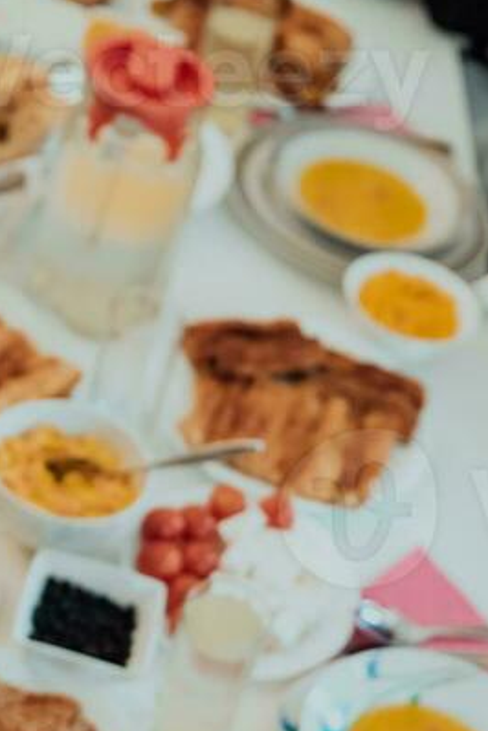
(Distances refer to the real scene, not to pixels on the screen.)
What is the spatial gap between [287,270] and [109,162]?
0.41 metres

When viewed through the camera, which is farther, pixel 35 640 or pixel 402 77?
pixel 402 77

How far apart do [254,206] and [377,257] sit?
214 mm

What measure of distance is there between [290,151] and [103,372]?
68cm

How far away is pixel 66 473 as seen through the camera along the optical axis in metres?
1.71

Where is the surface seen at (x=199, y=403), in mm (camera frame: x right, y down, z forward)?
(-57, 49, 1941)

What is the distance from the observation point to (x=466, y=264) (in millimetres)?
2382

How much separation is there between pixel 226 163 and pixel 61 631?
97 centimetres

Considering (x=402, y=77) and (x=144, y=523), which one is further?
(x=402, y=77)

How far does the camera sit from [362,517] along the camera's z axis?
1.87 meters

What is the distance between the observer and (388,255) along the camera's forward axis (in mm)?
2243

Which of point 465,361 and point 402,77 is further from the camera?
point 402,77

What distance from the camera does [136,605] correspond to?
1618mm

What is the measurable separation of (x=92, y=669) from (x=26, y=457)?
0.28 m

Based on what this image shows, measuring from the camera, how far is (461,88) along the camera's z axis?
2.81 meters

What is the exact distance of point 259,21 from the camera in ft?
8.26

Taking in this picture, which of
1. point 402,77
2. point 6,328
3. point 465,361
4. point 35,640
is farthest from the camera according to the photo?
point 402,77

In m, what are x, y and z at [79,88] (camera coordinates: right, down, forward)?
(-0.24, -0.39, 2.26)

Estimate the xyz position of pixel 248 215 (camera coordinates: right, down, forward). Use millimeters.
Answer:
(6, -220, 2323)

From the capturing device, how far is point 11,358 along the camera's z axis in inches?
73.1

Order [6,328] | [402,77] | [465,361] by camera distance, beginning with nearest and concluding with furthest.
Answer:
[6,328], [465,361], [402,77]

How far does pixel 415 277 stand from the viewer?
2.24 meters

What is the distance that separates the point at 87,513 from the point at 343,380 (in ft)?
1.56
